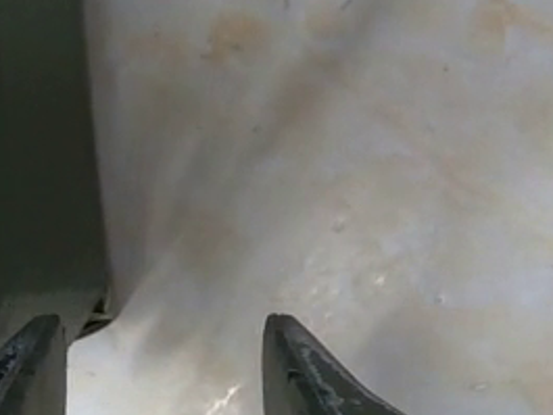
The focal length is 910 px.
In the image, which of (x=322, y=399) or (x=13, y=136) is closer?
(x=322, y=399)

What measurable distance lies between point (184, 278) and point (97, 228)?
24 millimetres

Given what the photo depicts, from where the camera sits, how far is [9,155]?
0.156m

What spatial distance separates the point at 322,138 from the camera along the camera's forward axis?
0.689ft

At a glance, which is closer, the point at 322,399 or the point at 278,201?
the point at 322,399

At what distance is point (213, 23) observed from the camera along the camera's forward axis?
8.62 inches

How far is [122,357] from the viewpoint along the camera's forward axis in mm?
213

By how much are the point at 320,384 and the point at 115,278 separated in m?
0.114

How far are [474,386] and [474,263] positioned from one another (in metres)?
0.026

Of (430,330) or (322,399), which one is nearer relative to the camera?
(322,399)

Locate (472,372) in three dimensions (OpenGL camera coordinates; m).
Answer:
(0.041, -0.035, -0.197)

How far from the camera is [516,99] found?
7.95 inches

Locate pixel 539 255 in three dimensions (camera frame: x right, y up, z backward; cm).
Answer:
(5.5, -1.0, -19.7)

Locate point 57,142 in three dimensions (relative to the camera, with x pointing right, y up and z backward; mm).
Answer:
(-46, 13, -185)

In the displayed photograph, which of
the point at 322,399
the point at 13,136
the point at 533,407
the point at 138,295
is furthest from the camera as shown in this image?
the point at 138,295

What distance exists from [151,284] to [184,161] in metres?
0.030

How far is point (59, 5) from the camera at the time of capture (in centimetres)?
19.8

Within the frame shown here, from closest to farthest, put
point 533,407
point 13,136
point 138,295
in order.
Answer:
point 13,136
point 533,407
point 138,295

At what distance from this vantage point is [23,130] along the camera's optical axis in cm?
16.4

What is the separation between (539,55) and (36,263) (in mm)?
117

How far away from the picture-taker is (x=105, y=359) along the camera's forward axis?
0.214 m

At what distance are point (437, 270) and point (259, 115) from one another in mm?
54

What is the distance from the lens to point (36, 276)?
0.161 metres
